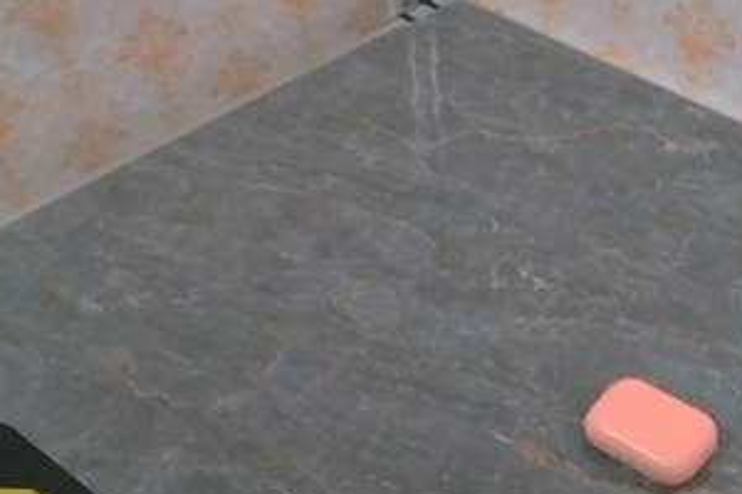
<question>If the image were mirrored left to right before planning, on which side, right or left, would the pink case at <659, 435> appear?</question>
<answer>Left.</answer>
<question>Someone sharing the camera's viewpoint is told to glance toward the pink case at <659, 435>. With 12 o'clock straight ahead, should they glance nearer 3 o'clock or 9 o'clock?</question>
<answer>3 o'clock.</answer>
